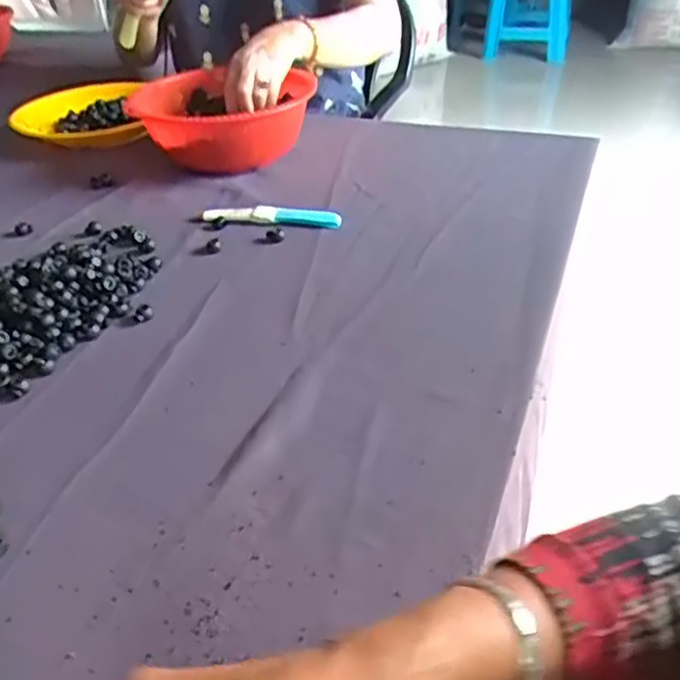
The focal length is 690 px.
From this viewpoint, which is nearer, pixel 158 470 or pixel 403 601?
pixel 403 601

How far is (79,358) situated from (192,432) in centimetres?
14.1

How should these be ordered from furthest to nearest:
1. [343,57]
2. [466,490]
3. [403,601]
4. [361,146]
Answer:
[343,57]
[361,146]
[466,490]
[403,601]

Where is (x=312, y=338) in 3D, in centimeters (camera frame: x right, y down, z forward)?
(-2.3, -0.1, 57.3)

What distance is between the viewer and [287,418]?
1.668ft

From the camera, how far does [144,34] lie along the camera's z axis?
1.018m

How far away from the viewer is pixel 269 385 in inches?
21.54

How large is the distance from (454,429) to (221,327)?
0.747 feet

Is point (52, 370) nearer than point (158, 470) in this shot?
No

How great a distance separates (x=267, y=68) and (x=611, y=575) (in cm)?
73.9

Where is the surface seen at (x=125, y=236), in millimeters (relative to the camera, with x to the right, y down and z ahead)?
(-226, -109, 726)

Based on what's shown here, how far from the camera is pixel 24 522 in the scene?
1.456 ft

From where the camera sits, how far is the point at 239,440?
0.507m

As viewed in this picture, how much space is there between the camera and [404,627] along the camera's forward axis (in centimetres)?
25.2

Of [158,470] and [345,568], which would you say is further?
[158,470]

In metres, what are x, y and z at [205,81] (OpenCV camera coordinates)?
(-0.174, -0.333, 0.887)

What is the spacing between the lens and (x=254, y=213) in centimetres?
75.2

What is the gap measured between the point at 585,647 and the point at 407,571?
0.460ft

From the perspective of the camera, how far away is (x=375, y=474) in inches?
18.07

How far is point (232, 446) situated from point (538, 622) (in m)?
0.285

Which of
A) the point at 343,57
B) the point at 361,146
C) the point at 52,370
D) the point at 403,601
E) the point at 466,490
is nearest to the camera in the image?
the point at 403,601

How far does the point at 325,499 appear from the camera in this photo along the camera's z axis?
442 millimetres

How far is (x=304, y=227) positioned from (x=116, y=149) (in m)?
0.345
